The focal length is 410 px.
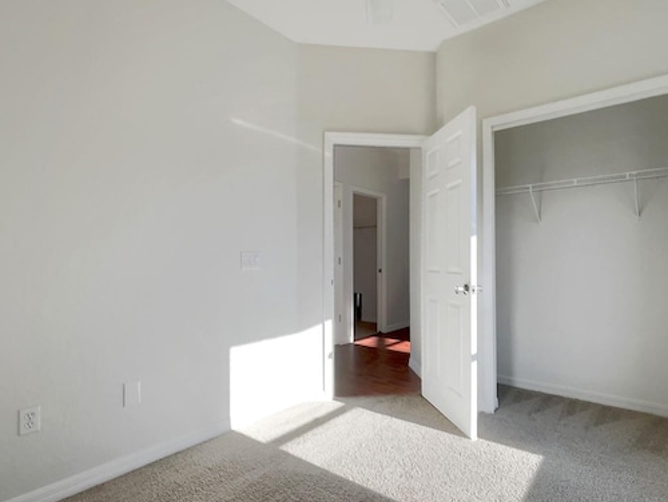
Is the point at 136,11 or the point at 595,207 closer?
the point at 136,11

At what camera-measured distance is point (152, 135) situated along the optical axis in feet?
7.50

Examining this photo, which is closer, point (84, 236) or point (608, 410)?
point (84, 236)

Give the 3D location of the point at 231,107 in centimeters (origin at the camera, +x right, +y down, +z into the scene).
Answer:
(-64, -91, 269)

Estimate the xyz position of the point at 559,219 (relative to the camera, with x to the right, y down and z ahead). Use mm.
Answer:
(1777, -243, 3121)

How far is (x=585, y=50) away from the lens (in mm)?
2431

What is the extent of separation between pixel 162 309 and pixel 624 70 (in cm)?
293

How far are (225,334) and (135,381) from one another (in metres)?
0.57

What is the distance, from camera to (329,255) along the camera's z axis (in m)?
3.13

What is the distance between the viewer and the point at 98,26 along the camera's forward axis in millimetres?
2087

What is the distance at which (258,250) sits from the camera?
9.17 ft

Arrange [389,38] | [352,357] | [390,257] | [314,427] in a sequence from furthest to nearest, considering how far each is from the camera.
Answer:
[390,257]
[352,357]
[389,38]
[314,427]

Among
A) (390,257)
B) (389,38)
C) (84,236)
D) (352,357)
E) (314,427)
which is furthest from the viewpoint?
(390,257)

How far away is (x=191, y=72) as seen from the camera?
2471mm

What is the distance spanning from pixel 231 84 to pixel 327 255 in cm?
132

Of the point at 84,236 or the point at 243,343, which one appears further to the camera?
the point at 243,343

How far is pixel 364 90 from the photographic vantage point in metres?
3.19

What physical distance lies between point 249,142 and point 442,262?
1537 mm

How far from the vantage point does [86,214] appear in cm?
201

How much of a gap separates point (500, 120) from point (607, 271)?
137 cm

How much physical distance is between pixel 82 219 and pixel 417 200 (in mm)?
2645

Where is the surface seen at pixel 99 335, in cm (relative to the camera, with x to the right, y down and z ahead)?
(-113, 42, 203)

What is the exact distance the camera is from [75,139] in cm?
199
